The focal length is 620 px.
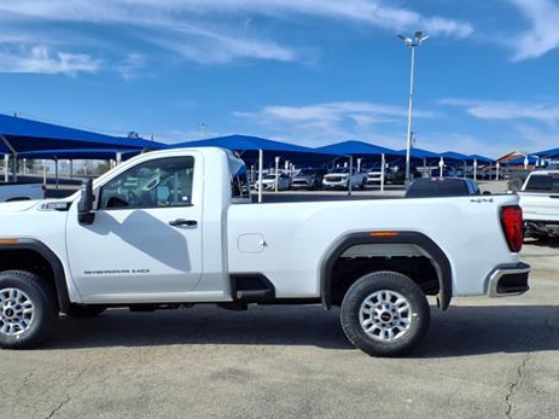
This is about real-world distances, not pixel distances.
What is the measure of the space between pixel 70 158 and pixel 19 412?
40.5m

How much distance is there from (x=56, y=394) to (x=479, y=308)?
208 inches

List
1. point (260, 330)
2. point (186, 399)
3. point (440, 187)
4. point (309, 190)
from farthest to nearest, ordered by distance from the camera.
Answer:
1. point (309, 190)
2. point (440, 187)
3. point (260, 330)
4. point (186, 399)

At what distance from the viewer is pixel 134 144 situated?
26679 millimetres

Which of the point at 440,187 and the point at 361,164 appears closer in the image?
the point at 440,187

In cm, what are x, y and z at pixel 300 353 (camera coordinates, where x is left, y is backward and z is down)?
(-19, -585, 136)

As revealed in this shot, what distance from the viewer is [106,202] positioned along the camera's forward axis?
19.4ft

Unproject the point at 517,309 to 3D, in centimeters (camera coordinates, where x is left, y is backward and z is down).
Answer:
(-295, -781, 125)

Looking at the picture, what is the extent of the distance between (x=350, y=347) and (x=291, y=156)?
1319 inches

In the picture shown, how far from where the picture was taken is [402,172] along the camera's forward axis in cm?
7001

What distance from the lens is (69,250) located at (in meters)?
5.81

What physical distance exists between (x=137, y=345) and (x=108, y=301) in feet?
1.89

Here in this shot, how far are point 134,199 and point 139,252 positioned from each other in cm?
53

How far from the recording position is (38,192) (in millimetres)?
15501

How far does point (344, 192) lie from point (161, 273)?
40.0 m

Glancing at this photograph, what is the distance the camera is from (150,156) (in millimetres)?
5988

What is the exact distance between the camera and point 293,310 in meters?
7.69

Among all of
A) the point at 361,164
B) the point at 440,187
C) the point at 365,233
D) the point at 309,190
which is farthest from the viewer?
the point at 361,164

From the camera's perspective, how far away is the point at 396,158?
180 feet

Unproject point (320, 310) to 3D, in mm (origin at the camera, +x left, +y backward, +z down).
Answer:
(-508, -7685, 1262)

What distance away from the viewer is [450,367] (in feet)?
17.7

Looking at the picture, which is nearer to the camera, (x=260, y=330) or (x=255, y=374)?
(x=255, y=374)

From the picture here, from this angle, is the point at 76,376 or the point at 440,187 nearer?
the point at 76,376
